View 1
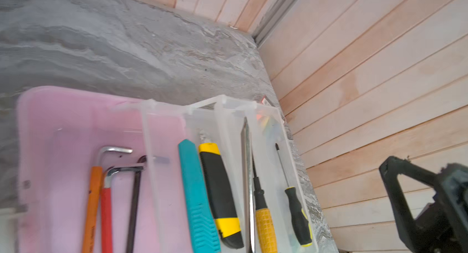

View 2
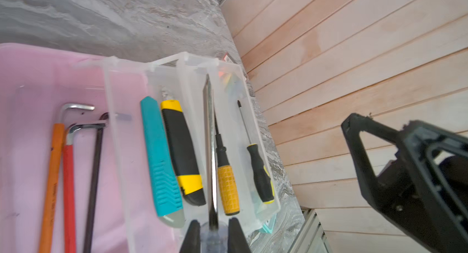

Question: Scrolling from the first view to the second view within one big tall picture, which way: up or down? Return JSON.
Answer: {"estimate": "down"}

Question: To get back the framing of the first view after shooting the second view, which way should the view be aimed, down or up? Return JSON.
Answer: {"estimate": "up"}

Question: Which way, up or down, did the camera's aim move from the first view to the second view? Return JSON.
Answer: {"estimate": "down"}

